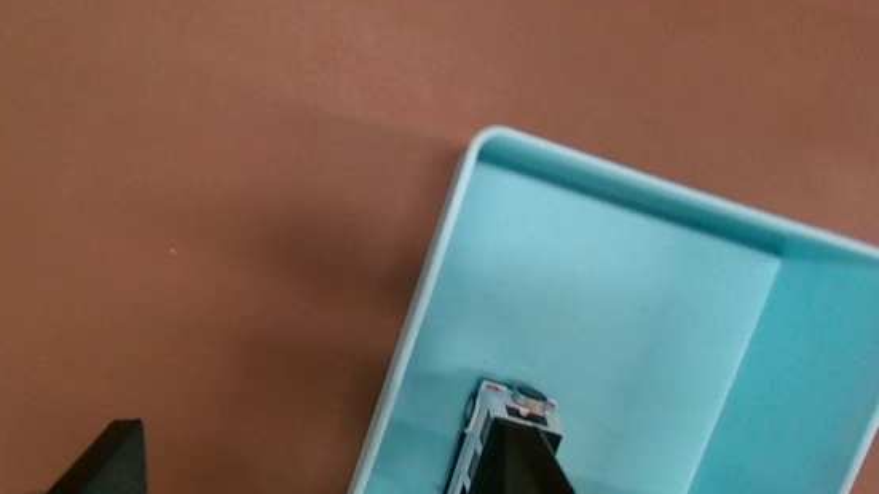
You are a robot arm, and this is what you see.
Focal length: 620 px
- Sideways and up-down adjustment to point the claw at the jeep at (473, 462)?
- 0.075 m right and 0.116 m down
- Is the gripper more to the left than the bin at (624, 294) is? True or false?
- true
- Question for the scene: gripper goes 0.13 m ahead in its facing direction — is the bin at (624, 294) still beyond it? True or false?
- true
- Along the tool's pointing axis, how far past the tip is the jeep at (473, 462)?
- 0.202 m
